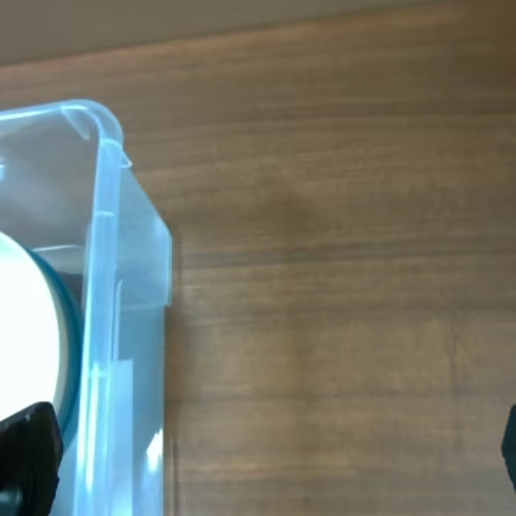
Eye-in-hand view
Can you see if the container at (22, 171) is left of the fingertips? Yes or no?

Yes

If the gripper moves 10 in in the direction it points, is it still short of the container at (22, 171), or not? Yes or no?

No

